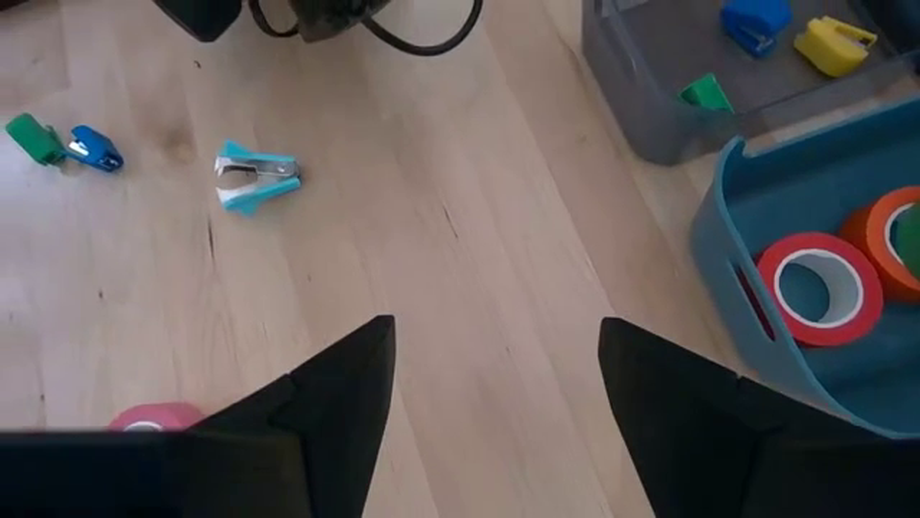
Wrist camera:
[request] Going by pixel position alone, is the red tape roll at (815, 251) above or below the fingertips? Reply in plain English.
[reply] In the frame, the red tape roll at (815, 251) is above the fingertips.
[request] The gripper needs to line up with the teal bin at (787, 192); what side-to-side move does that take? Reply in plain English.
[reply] For the fingers to line up with the teal bin at (787, 192), the hand should shift 19.2 cm right.
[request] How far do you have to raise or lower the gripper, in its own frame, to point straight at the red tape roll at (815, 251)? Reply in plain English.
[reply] The up/down offset of the red tape roll at (815, 251) from the tool axis, in the tool frame, is 3.0 cm down.
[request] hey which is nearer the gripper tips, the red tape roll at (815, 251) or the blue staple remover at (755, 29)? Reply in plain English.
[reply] If you compare the red tape roll at (815, 251) and the blue staple remover at (755, 29), the one nearest the gripper jaws is the red tape roll.
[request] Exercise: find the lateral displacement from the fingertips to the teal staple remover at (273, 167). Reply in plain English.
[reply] Compared with the fingertips, the teal staple remover at (273, 167) sits off to the side by 13.9 cm left.
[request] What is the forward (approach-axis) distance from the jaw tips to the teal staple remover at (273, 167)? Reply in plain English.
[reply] Projected onto the approach axis, the distance from the fingertips to the teal staple remover at (273, 167) comes to 22.9 cm.
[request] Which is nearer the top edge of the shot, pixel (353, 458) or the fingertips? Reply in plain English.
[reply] The fingertips are closer to the top edge than pixel (353, 458).
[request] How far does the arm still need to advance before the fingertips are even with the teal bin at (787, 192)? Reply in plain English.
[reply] The approach-axis offset between the TCP and the teal bin at (787, 192) is 18.6 cm.
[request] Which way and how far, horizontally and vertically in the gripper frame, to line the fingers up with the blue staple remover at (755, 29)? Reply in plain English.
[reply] Aligning the claw with the blue staple remover at (755, 29) in the gripper frame takes 18.1 cm right and 8.8 cm up.
